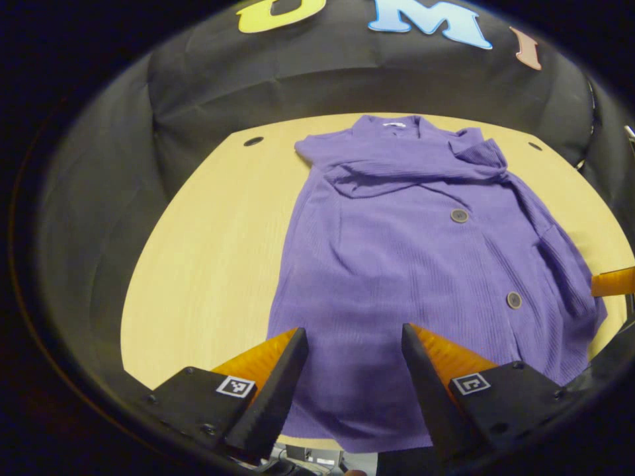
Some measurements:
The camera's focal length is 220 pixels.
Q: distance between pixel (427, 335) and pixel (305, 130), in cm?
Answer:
57.8 cm
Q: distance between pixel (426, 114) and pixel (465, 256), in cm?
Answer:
60.6 cm
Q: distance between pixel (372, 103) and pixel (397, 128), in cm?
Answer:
21.5 cm
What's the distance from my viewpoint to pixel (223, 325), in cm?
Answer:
19.5 cm
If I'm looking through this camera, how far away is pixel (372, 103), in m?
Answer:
0.521 m
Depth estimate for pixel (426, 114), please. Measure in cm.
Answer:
50.6 cm
